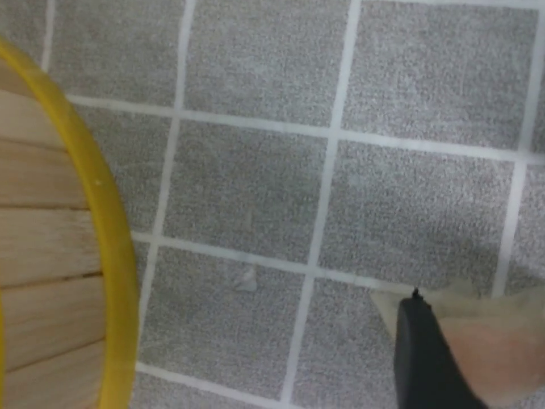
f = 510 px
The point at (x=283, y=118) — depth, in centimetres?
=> Depth: 14.8 centimetres.
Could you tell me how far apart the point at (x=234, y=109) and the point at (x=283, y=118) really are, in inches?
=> Roughly 0.6 inches in a straight line.
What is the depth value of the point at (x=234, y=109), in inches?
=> I'd estimate 6.0 inches.
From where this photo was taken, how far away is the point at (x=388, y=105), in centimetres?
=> Somewhere near 14.2 centimetres.
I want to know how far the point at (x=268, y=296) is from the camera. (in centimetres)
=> 14.8 centimetres or so.
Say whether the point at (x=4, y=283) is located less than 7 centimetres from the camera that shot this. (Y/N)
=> N.
